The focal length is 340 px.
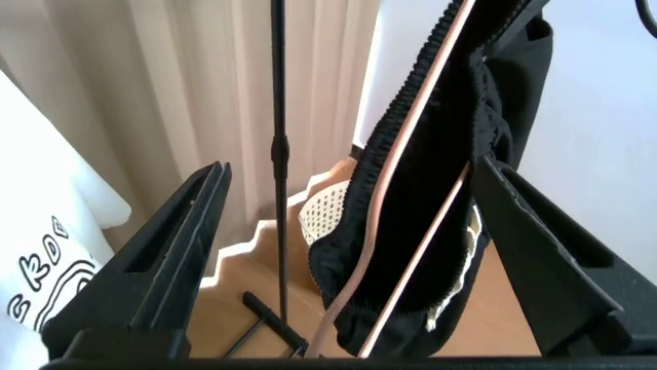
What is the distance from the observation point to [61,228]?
400 mm

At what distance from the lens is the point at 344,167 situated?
58.40 inches

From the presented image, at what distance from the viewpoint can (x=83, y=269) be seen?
0.435 m

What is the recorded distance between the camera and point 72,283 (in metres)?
0.414

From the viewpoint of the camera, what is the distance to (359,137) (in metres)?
1.490

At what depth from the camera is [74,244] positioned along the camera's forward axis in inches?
16.57
